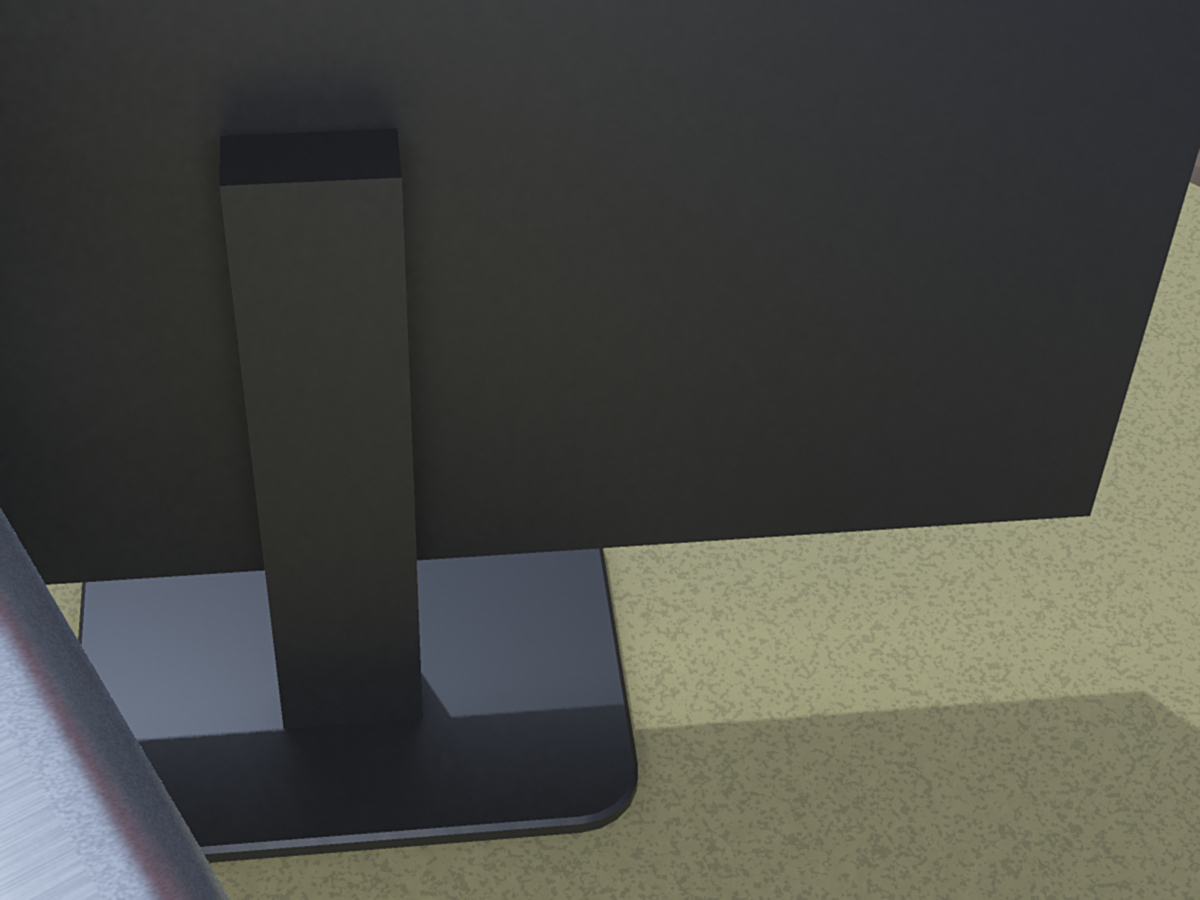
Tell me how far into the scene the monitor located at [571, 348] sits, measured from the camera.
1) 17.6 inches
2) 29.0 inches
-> 2)
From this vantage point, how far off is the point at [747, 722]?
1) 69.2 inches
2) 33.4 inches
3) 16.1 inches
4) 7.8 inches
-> 2)
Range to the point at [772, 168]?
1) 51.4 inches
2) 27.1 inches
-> 2)
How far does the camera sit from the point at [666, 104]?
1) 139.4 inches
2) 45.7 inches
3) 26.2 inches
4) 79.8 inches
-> 3)
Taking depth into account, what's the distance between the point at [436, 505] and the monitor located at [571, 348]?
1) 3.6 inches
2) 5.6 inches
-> 1)
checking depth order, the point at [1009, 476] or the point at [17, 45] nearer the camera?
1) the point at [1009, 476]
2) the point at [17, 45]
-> 2)
